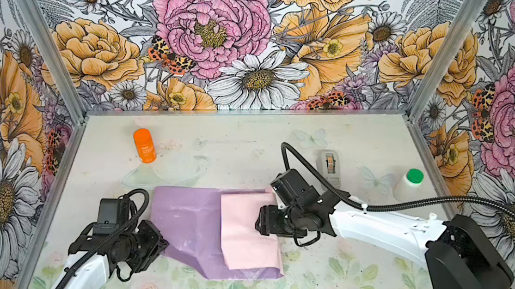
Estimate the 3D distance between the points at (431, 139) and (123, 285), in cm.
106.9
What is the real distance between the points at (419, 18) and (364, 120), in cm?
36.6
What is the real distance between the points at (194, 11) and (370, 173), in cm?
71.5
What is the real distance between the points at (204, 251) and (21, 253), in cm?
49.3
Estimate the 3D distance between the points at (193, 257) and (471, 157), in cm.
82.4
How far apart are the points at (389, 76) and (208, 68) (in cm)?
60.9
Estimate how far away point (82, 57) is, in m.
1.120
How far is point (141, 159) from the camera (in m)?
1.099
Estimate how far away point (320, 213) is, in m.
0.636
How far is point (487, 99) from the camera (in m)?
0.934
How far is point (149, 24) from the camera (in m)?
1.030
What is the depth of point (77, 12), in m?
0.998
